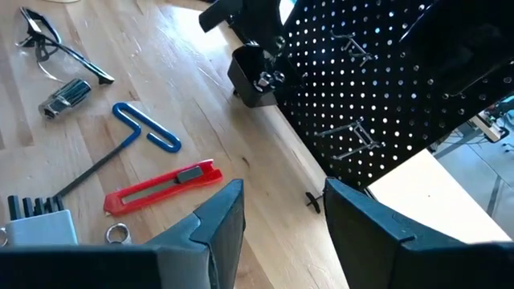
Query: What is the current distance between the fingertips and the blue-handled hex key seen at column 122, row 108? (Unit: cm)
Result: 32.9 cm
